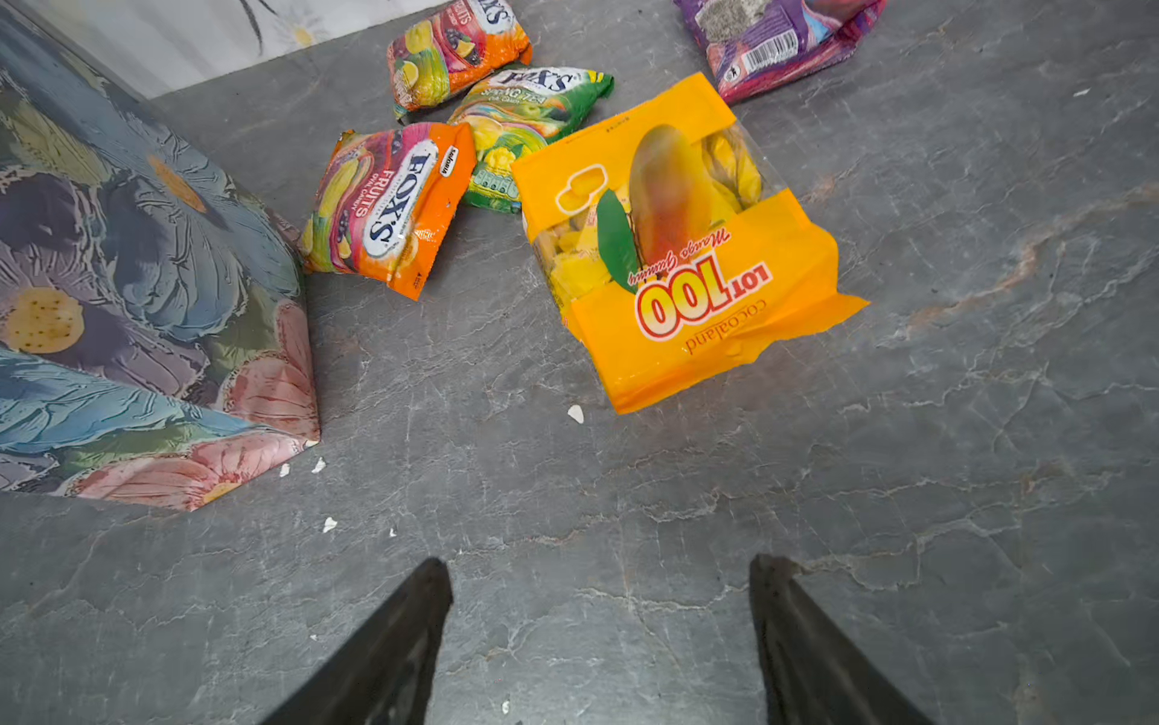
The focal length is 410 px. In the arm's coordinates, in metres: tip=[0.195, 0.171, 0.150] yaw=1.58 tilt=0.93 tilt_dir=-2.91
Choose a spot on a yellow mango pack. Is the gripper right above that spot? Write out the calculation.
Yellow mango pack: at (690, 263)
Where the gripper would land: (665, 568)
Offset right in the image: about 0.029 m
Offset up in the image: about 0.133 m
Image right, in the arm's axes = (cos(yaw), sin(yaw)) = (cos(1.58), sin(1.58)) = (-0.009, 1.000)
Image up, in the arm's axes = (-sin(yaw), cos(yaw)) = (-1.000, -0.009)
Move = offset right * image right + offset up * image up = 0.029 * (-0.009, 1.000) + 0.133 * (-1.000, -0.009) = (-0.133, 0.028) m
Target = tip + move = (0.195, 0.171) + (-0.133, 0.028) = (0.062, 0.199) m
Distance to move = sqrt((-0.133)^2 + 0.028^2) = 0.136 m
Lined up (within 0.02 m)? 0.136 >= 0.02, so no
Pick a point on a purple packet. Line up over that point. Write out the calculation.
Purple packet: at (766, 41)
Where the gripper would land: (665, 568)
Offset right in the image: about 0.096 m
Offset up in the image: about 0.312 m
Image right, in the arm's axes = (cos(yaw), sin(yaw)) = (cos(1.58), sin(1.58)) = (-0.009, 1.000)
Image up, in the arm's axes = (-sin(yaw), cos(yaw)) = (-1.000, -0.009)
Move = offset right * image right + offset up * image up = 0.096 * (-0.009, 1.000) + 0.312 * (-1.000, -0.009) = (-0.313, 0.093) m
Target = tip + move = (0.195, 0.171) + (-0.313, 0.093) = (-0.118, 0.264) m
Distance to move = sqrt((-0.313)^2 + 0.093^2) = 0.327 m
Lined up before the move (within 0.02 m)? 0.327 >= 0.02, so no
